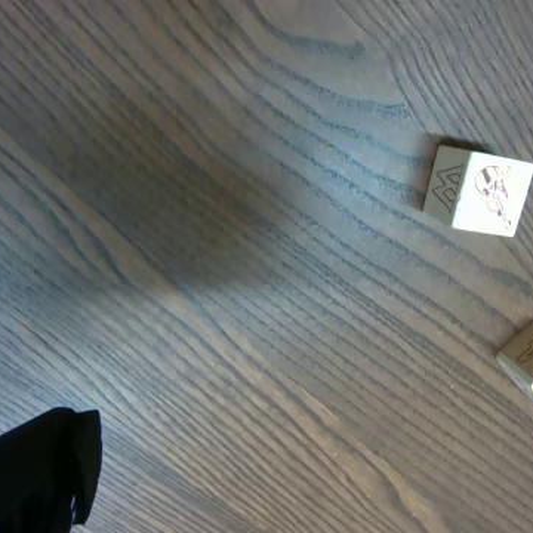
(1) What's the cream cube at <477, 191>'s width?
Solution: ~3.9 centimeters.
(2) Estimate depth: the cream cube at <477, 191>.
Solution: ~19.0 centimeters.
